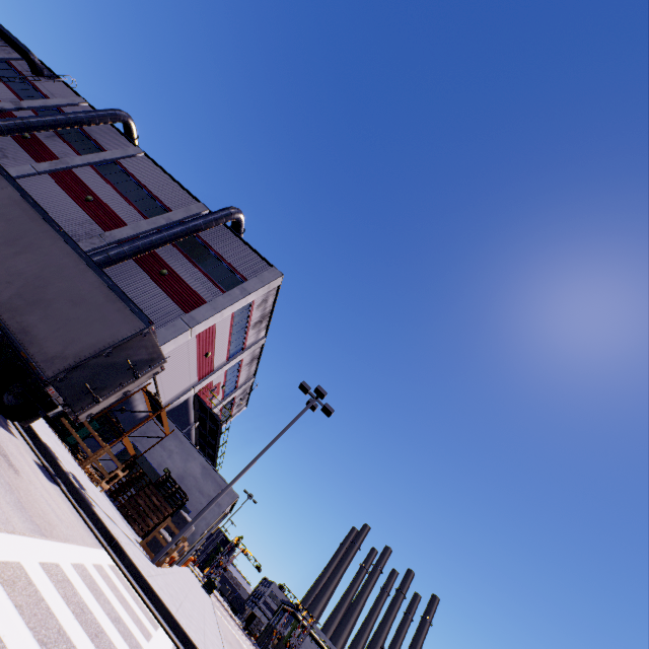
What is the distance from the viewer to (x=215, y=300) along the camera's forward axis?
1997cm

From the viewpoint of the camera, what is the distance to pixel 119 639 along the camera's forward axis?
5059 millimetres

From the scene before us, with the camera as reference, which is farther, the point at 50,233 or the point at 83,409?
the point at 50,233

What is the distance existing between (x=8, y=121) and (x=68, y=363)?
958 inches

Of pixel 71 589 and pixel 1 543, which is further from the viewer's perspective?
pixel 71 589

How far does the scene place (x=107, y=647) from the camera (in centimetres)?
450

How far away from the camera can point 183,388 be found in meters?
23.7

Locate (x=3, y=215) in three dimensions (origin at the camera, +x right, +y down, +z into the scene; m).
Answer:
(-10.18, -3.46, 10.30)

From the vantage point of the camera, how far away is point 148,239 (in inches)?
751

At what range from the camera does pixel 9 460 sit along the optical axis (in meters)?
6.63

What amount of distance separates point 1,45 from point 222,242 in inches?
1191

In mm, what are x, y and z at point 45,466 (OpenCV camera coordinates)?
(-7849, 4003, 9117)

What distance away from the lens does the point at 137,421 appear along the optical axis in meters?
21.6

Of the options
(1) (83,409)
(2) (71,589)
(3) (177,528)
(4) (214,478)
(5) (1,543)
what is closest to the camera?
(5) (1,543)

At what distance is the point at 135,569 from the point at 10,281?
861cm

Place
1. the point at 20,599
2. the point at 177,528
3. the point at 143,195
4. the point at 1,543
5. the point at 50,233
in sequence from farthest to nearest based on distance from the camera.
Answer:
the point at 143,195 → the point at 177,528 → the point at 50,233 → the point at 1,543 → the point at 20,599

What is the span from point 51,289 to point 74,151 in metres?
22.1

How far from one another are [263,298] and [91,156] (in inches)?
659

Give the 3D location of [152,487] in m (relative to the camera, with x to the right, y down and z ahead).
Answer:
(-9.78, 9.26, 18.47)

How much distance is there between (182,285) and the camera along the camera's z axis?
66.1ft

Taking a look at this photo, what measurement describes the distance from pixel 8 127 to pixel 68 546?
28039 millimetres

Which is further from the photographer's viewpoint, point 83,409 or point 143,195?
point 143,195

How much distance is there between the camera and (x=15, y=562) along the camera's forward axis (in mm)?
3904
